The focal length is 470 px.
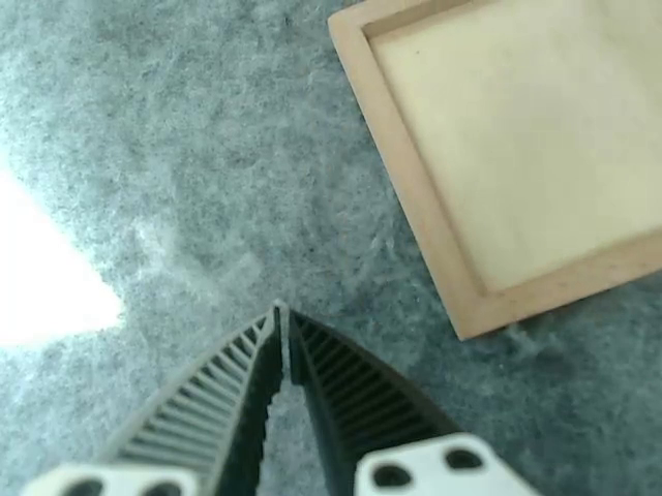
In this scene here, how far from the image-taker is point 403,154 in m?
0.157

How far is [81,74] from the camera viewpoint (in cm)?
18.9

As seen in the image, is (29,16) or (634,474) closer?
(634,474)

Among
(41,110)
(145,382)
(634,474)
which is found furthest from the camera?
(41,110)

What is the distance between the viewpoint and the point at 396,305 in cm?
14.8

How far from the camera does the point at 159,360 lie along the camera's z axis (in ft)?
0.508

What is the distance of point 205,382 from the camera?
0.096m

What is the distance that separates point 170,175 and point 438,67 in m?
0.103

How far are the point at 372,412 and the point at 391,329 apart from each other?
61 millimetres

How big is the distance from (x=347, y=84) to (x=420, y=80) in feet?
0.086

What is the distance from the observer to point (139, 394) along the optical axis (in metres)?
0.153

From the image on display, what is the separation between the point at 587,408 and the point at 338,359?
0.081 m

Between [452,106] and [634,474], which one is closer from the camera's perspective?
[634,474]

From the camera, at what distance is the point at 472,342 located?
0.142 metres

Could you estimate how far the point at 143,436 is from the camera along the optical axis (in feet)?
0.268

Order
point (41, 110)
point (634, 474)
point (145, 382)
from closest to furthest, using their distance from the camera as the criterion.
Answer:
1. point (634, 474)
2. point (145, 382)
3. point (41, 110)

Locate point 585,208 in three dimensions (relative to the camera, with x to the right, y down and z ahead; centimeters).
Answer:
(8.0, -1.2, 14.5)

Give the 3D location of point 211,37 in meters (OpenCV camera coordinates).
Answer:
(-0.046, -0.083, 0.184)

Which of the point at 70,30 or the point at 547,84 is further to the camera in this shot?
the point at 70,30

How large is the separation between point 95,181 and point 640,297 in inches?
7.39

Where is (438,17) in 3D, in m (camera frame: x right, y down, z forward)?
(0.040, -0.084, 0.170)

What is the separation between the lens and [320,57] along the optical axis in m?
0.175

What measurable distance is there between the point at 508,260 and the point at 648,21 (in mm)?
99
